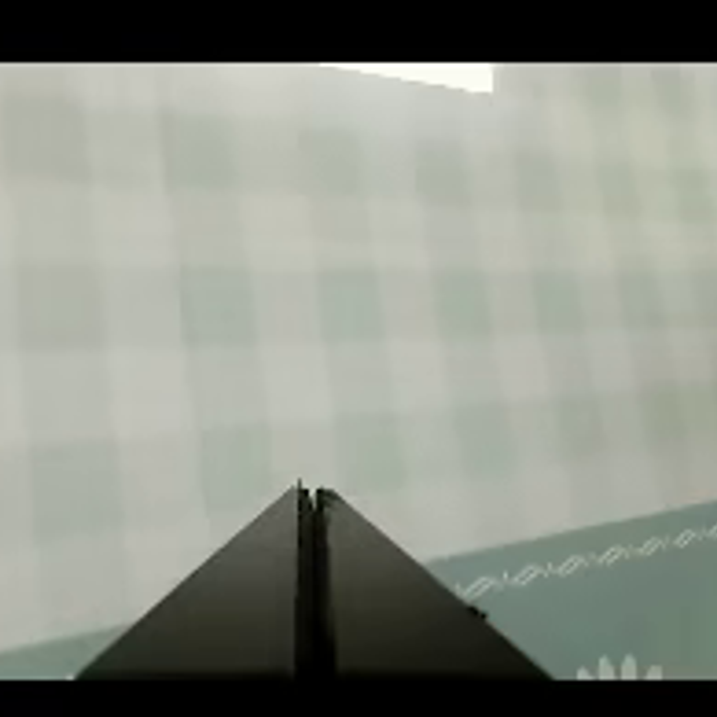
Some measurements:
Now determine: the spot at 5,637 or the spot at 178,387, which is farther from the camera?
=> Of the spot at 5,637 and the spot at 178,387, the one sitting further away is the spot at 178,387.
Camera distance of the spot at 553,523?
=> The camera is separated from the spot at 553,523 by 525 millimeters.
Which one is more in the foreground, the spot at 450,483 or the spot at 689,141?
=> Of the spot at 450,483 and the spot at 689,141, the one in front from the camera's view is the spot at 450,483.
Distance of the spot at 347,295 from the lens?
=> Seen from the camera, the spot at 347,295 lies at a depth of 482 millimeters.
Tell me if the spot at 520,248 is nearer to the camera than 300 millimeters. (Y/N)
=> N.
